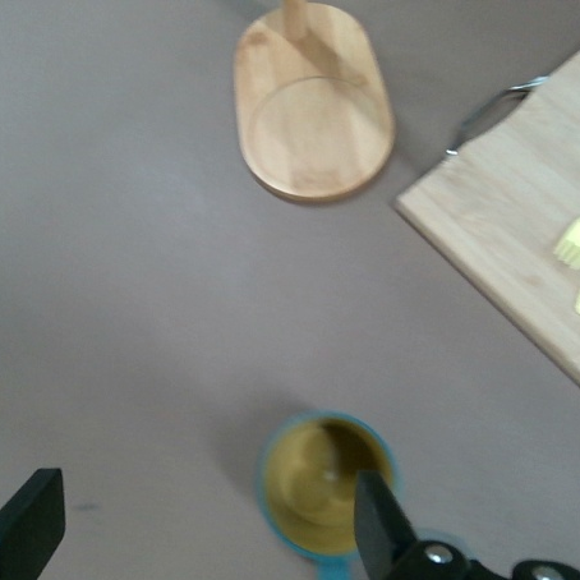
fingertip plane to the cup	20.0 cm
